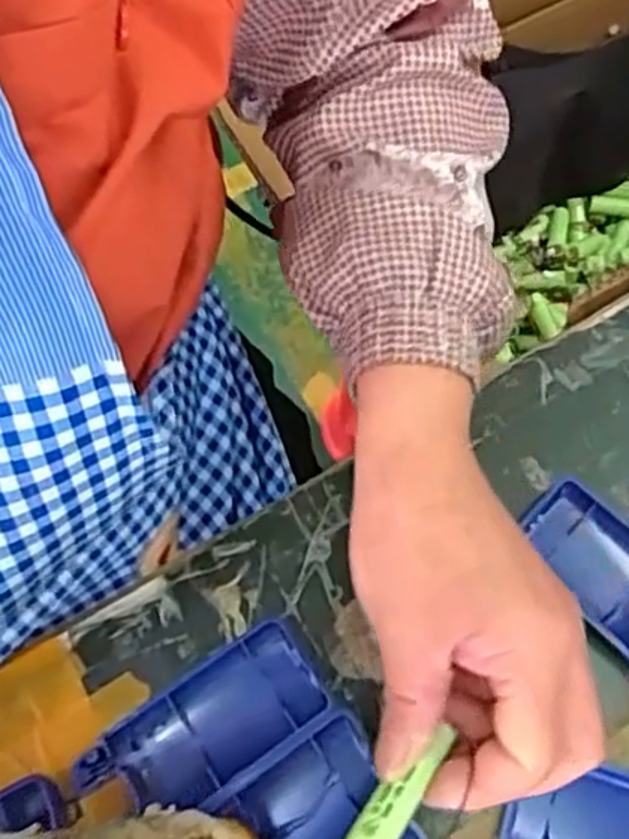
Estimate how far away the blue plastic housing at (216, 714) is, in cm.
32.4
